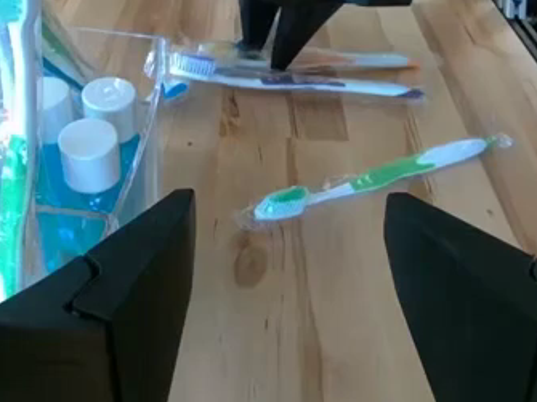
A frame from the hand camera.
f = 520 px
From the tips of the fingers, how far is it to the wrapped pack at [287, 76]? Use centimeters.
Looks like 29.5 centimeters.
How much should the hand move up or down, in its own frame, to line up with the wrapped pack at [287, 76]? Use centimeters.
It's 3.9 centimeters down.
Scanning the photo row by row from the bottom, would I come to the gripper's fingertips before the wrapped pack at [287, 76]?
Yes.
